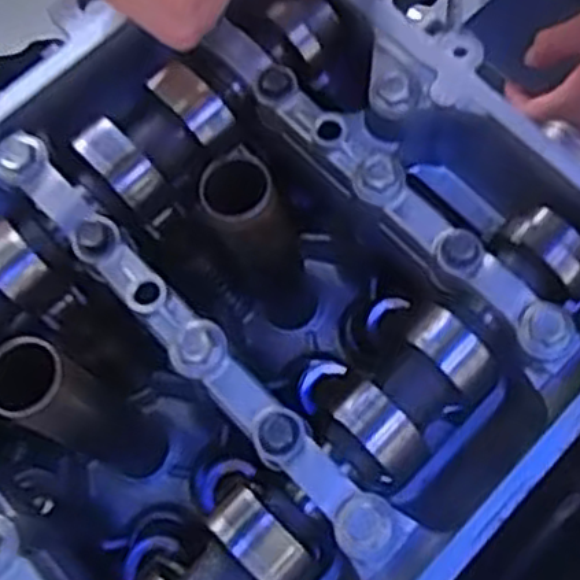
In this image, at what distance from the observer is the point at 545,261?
0.322m

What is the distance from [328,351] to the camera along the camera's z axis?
41.0 centimetres

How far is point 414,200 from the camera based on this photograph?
1.071ft

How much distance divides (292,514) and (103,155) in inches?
5.83

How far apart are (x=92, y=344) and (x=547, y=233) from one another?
183mm

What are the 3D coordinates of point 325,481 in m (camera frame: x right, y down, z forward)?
(0.012, 0.061, 0.303)

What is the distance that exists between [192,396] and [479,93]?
179 millimetres

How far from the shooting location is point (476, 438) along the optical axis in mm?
341

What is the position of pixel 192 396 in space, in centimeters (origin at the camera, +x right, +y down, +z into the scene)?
(-4.0, 4.4, 40.6)

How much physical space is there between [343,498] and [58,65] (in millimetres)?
192

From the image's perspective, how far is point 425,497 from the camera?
1.114 ft

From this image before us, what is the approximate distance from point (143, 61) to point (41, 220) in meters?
0.082

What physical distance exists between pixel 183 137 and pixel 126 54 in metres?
0.046

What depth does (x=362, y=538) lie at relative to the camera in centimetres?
29.4

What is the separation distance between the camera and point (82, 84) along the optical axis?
14.26 inches

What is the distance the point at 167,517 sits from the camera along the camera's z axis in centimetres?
39.7

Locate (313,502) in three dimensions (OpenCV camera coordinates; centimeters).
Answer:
(0.8, 6.7, 30.3)

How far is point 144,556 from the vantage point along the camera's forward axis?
1.151 feet
